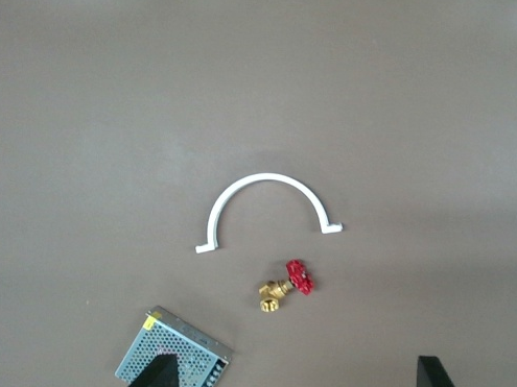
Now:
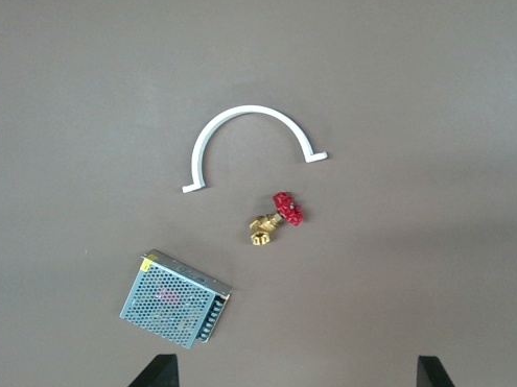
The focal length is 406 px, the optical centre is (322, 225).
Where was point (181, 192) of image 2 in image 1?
[193, 251]
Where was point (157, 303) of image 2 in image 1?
hidden
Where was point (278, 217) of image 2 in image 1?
[289, 284]
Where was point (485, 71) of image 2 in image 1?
[499, 160]
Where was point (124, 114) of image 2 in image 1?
[146, 170]
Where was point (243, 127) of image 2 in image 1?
[262, 193]
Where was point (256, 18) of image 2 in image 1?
[285, 92]
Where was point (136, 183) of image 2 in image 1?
[149, 238]
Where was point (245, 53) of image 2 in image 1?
[272, 124]
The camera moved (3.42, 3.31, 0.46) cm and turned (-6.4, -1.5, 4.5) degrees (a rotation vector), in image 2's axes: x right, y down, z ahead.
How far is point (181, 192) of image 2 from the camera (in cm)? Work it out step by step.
Match in image 1: (193, 251)
Lens distortion: small
With the camera's turn undone = (193, 251) rotated by (6.4, 1.5, -4.5) degrees = (206, 215)
Shift in x = 206 - 181 = 25 px
Pixels from centre = 206 - 322 = -116 px
Depth = (focal length * move right - pixels from centre * move ahead) / shift = (406 * 3.42 - (-116) * 0.46) / 25 = (1388.52 - (-53.36)) / 25 = 1441.88 / 25 = 57.7 cm
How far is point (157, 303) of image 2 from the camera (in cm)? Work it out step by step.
Match in image 1: hidden, so can't triangulate
Depth ~ 57.2 cm
